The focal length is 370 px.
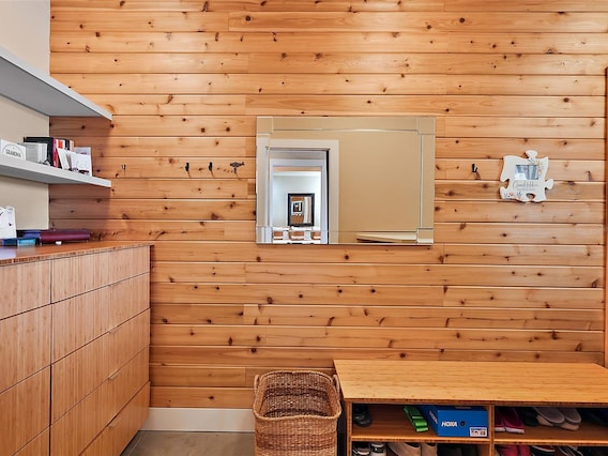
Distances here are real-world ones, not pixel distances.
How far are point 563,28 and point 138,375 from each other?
311cm

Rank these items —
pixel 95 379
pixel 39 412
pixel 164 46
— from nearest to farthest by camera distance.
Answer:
pixel 39 412 → pixel 95 379 → pixel 164 46

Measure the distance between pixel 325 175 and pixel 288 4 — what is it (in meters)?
1.01

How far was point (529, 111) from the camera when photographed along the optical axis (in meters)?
2.22

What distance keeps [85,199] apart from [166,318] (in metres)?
0.85

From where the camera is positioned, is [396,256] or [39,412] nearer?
[39,412]

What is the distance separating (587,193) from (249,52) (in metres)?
2.13

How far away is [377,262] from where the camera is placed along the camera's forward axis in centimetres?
222

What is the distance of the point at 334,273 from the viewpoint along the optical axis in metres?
2.21

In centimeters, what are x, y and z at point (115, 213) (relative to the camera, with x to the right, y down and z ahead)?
(-112, -9, 218)

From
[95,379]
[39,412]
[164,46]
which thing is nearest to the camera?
[39,412]

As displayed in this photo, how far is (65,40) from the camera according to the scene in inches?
84.0

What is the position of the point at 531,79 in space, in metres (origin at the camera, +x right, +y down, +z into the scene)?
(1.32, -0.86, 2.22)

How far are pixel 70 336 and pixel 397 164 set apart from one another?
1.83 metres

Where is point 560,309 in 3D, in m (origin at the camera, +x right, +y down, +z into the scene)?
(1.50, 0.48, 2.24)

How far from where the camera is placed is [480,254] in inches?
87.8

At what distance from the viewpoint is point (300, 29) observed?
219 cm

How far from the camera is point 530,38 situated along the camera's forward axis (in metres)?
2.22

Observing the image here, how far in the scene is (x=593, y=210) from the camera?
2.23m

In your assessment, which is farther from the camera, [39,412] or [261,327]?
[261,327]

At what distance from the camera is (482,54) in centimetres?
222

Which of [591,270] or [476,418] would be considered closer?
[476,418]

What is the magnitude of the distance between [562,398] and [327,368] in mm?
1146
